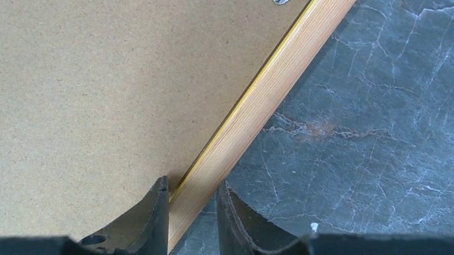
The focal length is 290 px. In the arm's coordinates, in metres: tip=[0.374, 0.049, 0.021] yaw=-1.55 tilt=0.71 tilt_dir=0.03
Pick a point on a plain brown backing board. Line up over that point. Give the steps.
Plain brown backing board: at (80, 83)
Going straight down, the gripper lands at: (195, 182)
Offset right in the picture ≈ -0.060 m
Offset up in the picture ≈ 0.051 m
Picture right, in the arm's axes = (cos(yaw), sin(yaw)) = (cos(-1.55), sin(-1.55)) = (0.021, -1.000)
Picture up, in the arm's axes = (-sin(yaw), cos(yaw)) = (1.000, 0.021)
Move = offset right · picture right + offset up · picture up = -0.060 · (0.021, -1.000) + 0.051 · (1.000, 0.021) = (0.050, 0.061) m
Goal = tip + move = (0.374, 0.049) + (0.050, 0.061) = (0.424, 0.110) m
Length of the move = √(0.050² + 0.061²) = 0.079 m
Already lined up (within 0.02 m)? 0.079 ≥ 0.02, so no
